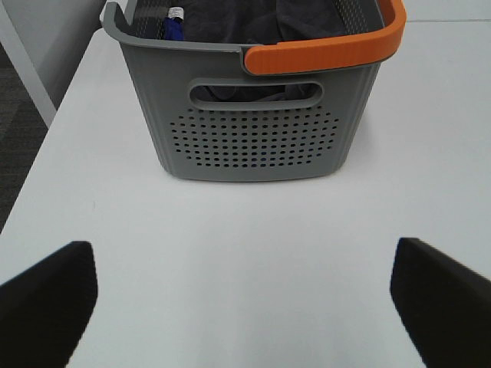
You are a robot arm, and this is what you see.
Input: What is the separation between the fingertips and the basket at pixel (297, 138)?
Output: About 28 centimeters.
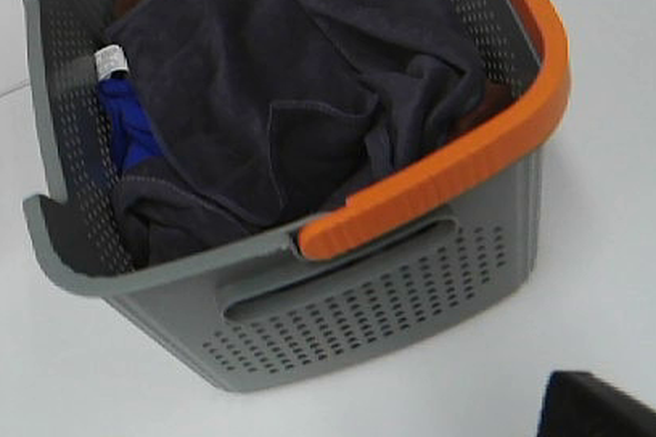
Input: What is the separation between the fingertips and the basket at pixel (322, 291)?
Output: About 27 centimeters.
